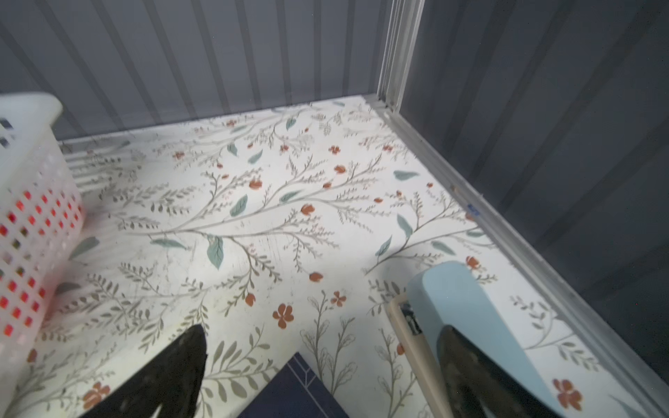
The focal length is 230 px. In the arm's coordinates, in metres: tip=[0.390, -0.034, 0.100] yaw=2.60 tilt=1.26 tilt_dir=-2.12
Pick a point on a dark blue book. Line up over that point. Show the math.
Dark blue book: at (296, 395)
Going straight down, the gripper lands at: (323, 384)
Error right in the image ≈ -0.017 m
Error up in the image ≈ -0.006 m
Image right, in the arm's axes = (cos(yaw), sin(yaw)) = (cos(2.60), sin(2.60)) = (-0.857, 0.516)
Image up, in the arm's axes = (-sin(yaw), cos(yaw)) = (-0.516, -0.857)
Move = error right * image right + error up * image up = -0.017 * (-0.857, 0.516) + (-0.006) * (-0.516, -0.857) = (0.018, -0.004) m
Target = tip + move = (0.390, -0.034) + (0.018, -0.004) = (0.408, -0.038) m
Distance to move = sqrt(0.018^2 + (-0.004)^2) = 0.018 m
Lined up before moving (within 0.02 m)? 0.018 < 0.02, so yes
